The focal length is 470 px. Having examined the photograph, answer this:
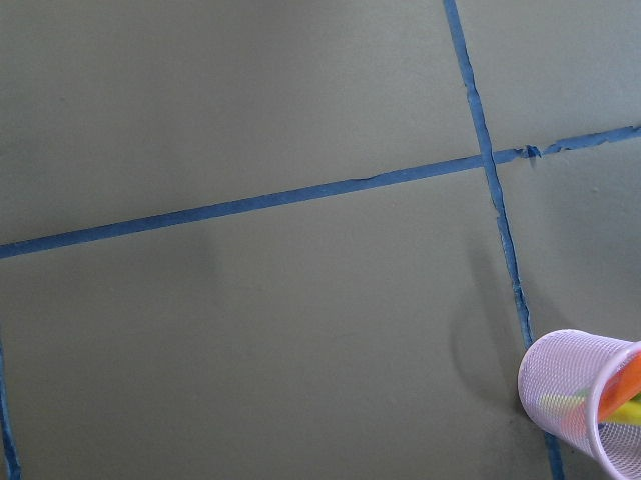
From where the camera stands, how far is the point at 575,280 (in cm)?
36.7

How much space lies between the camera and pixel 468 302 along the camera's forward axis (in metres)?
0.363

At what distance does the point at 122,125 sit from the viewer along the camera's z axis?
367mm

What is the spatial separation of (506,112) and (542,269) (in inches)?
5.10

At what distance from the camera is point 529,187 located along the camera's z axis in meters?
0.373

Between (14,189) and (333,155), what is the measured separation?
9.82 inches

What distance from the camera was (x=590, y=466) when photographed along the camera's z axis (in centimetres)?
35.4

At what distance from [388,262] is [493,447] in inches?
6.35

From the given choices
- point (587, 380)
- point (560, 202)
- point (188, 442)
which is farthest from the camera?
point (560, 202)

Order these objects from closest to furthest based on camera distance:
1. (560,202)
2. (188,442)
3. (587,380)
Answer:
(587,380)
(188,442)
(560,202)

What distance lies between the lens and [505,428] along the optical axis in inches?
13.99

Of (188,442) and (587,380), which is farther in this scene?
(188,442)

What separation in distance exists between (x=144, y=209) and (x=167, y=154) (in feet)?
0.154

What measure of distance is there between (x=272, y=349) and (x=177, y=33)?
26.3 cm

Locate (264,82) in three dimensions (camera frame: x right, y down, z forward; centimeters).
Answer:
(-4.5, -12.9, 37.4)

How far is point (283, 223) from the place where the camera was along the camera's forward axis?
36.4 cm

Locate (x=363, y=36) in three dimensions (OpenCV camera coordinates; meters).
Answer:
(0.034, -0.168, 0.379)

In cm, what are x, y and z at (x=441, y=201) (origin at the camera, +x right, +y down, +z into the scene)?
(9.5, -3.3, 36.9)

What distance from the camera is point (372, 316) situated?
1.180ft

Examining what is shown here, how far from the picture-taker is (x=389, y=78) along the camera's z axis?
0.377 metres

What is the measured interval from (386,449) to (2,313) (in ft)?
1.011

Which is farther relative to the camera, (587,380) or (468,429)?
(468,429)
